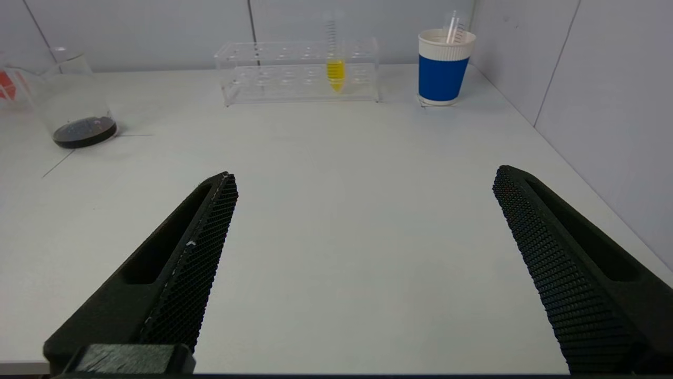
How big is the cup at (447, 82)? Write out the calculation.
Actual span ≈ 8.7 cm
Edge pixels: (447, 42), (447, 105)
Span in the image = 105 - 42 = 63 px
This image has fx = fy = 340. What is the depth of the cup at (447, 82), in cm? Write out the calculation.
Distance = focal length × actual span / span in the image = 340 × 8.7 / 63 = 47.0 cm
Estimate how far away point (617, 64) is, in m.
0.304
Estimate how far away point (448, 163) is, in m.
0.381
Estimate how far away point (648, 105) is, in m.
0.275
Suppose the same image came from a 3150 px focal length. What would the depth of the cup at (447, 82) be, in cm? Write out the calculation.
Distance = focal length × actual span / span in the image = 3150 × 8.7 / 63 = 435.0 cm
